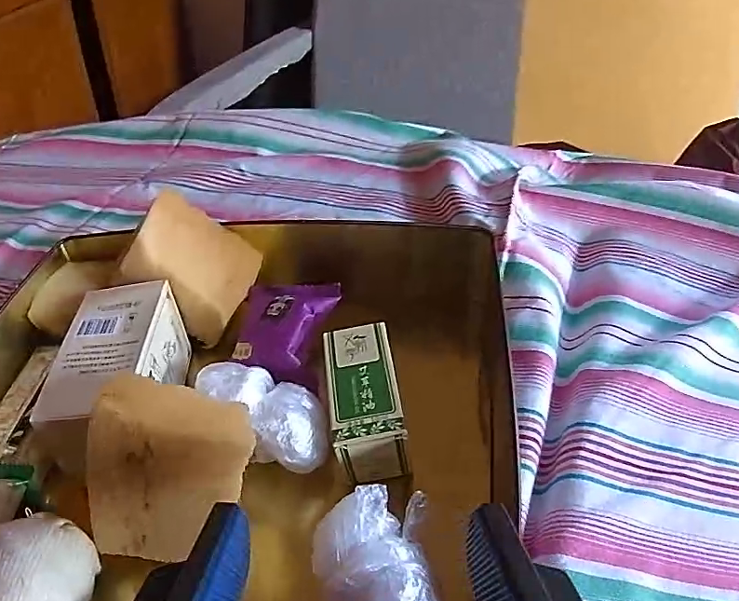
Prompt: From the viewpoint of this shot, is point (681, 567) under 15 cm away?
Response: no

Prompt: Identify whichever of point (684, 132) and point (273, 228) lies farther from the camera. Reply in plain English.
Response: I'd go with point (684, 132).

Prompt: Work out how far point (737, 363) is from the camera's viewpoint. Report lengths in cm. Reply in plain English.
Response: It's about 28.9 cm away.

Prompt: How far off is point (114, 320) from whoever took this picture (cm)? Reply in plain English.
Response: Roughly 26.6 cm from the viewpoint.

